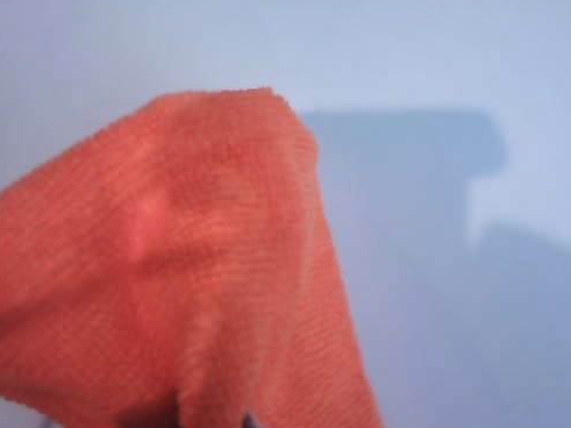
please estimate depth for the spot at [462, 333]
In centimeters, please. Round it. 20
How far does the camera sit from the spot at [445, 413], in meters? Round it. 0.20
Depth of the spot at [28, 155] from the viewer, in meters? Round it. 0.23
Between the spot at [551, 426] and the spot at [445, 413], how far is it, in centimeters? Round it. 4
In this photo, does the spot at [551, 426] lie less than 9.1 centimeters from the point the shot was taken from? No.
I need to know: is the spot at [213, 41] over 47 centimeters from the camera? No.
